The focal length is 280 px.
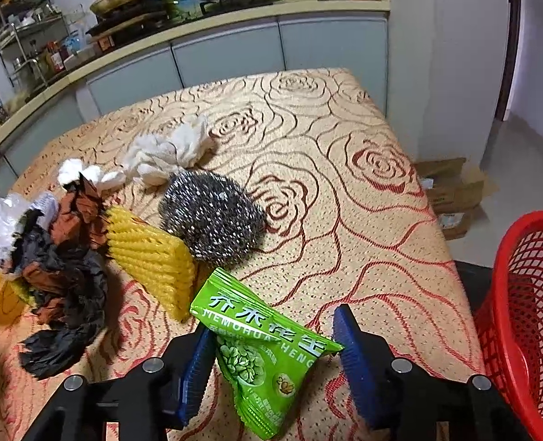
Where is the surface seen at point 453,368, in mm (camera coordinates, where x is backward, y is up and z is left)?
(-100, -69, -88)

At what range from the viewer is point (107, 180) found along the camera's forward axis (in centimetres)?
24.0

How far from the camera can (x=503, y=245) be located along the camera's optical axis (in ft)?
0.471

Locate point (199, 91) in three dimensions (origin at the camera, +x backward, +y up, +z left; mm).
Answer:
(-413, 212, 117)

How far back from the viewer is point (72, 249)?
0.150 metres

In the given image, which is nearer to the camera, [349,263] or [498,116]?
[349,263]

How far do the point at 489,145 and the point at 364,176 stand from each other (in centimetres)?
175.7

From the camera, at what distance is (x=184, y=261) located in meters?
0.128

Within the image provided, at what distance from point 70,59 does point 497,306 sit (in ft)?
5.058

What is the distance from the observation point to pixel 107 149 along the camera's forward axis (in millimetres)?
335

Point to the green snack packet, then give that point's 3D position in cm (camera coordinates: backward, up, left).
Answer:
(261, 350), at (-9.6, -4.8, 0.4)

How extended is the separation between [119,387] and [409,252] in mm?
158

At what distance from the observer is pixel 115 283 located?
0.171 m

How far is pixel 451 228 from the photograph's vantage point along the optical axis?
0.870 m

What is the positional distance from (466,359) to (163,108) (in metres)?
0.469

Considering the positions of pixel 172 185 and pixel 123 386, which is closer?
pixel 123 386

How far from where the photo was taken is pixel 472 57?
0.569m

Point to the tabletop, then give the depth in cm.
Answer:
(349, 182), 20.2 cm

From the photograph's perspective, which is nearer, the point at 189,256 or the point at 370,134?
the point at 189,256
